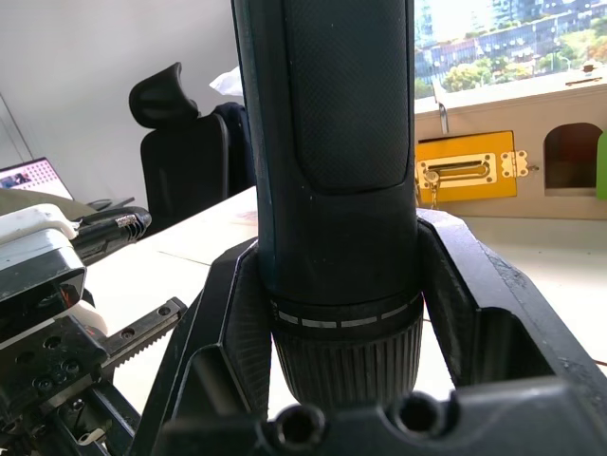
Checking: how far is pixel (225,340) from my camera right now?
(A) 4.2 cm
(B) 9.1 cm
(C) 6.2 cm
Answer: (C)
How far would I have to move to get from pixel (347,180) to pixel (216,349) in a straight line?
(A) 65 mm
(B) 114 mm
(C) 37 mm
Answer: (C)
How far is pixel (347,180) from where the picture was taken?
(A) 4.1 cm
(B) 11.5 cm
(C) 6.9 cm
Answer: (C)
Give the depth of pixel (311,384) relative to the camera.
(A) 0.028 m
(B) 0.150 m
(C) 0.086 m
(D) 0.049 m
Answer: (C)
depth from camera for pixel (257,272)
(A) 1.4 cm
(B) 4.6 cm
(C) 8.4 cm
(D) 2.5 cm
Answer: (C)
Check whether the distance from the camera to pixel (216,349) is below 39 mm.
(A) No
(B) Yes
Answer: (A)
